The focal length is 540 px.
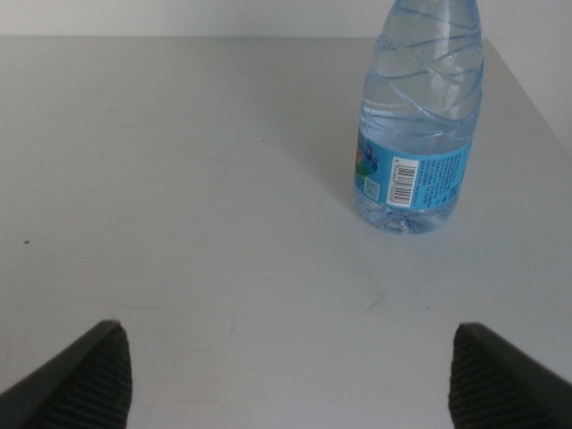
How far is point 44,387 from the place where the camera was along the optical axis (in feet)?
0.276

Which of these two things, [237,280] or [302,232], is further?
[302,232]

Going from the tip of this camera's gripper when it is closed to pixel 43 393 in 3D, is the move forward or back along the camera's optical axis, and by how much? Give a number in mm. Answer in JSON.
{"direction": "back", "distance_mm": 36}

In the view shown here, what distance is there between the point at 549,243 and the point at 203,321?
0.220 metres

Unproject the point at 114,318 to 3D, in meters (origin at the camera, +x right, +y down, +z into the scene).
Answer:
(-0.093, 0.056, 0.290)

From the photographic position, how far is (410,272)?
12.73 inches

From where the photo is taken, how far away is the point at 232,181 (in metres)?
0.390

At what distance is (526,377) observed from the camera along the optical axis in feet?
0.300

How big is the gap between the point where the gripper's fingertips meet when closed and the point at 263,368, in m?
0.156

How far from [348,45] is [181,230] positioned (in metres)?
0.341

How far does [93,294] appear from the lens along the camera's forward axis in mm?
302

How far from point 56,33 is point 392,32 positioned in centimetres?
45.2

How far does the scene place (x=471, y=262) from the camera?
33.0 cm

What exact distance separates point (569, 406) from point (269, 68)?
0.495 m

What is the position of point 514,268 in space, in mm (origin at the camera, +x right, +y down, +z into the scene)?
(135, 32, 327)

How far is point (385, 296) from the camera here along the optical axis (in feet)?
1.009

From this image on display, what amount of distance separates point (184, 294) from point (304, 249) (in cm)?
8.0

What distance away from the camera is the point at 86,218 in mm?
352

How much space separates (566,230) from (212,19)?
16.56 inches

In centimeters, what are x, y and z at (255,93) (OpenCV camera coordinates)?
(-2.8, -11.2, 49.6)

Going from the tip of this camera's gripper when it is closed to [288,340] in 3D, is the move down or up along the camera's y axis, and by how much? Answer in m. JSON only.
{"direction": "down", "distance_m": 0.034}

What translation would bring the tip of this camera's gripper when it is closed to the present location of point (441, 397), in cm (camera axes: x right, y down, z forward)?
(7.1, 5.5, 13.9)

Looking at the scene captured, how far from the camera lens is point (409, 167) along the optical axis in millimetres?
306

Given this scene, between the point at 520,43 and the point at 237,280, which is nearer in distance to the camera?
the point at 237,280

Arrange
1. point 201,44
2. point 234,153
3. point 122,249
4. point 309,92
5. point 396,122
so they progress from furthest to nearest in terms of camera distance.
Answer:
point 201,44 > point 309,92 > point 234,153 > point 122,249 > point 396,122

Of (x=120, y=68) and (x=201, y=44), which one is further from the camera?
(x=201, y=44)

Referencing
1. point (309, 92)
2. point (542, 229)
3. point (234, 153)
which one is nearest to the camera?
point (542, 229)
